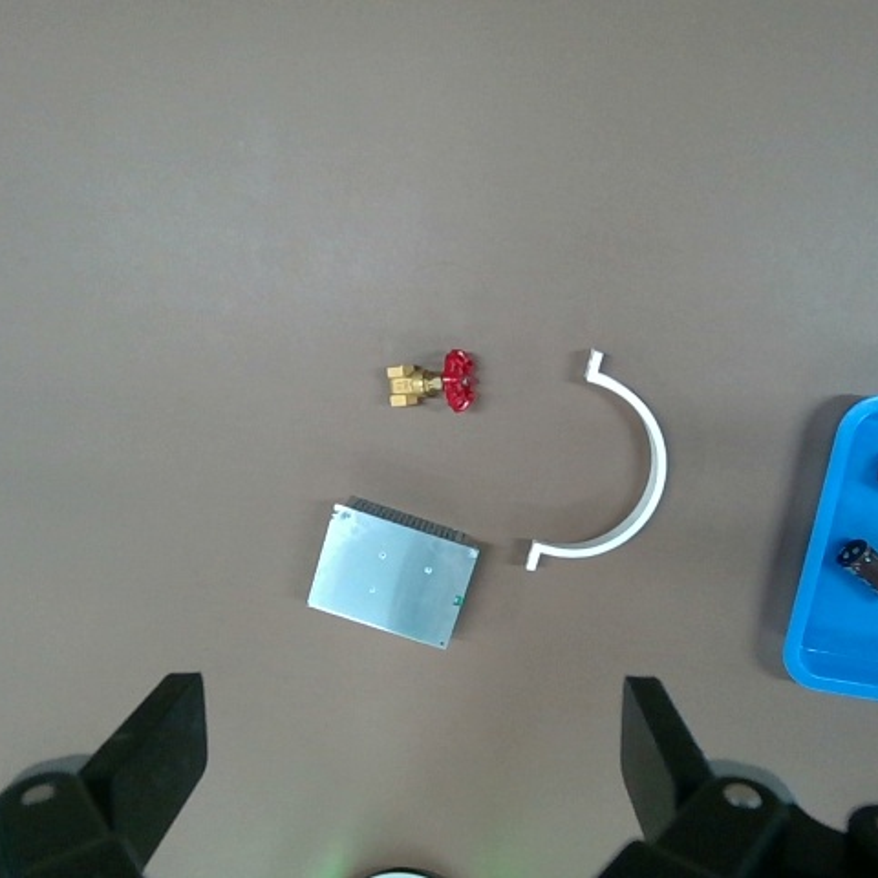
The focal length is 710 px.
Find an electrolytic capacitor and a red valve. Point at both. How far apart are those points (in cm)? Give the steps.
Electrolytic capacitor: at (860, 558), depth ≈ 59.6 cm
Red valve: at (458, 375), depth ≈ 57.6 cm
Gap in the image plane ≈ 37.3 cm
Depth gap = 59.6 − 57.6 = 2.0 cm
Total distance = √(gap in the image plane² + depth gap²) = √(37.3² + 2.0²) = 37.4 cm
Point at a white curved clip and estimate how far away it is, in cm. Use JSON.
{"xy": [564, 549], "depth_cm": 61.7}
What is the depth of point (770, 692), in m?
0.652
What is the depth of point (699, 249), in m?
0.587
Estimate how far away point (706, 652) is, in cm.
64.9
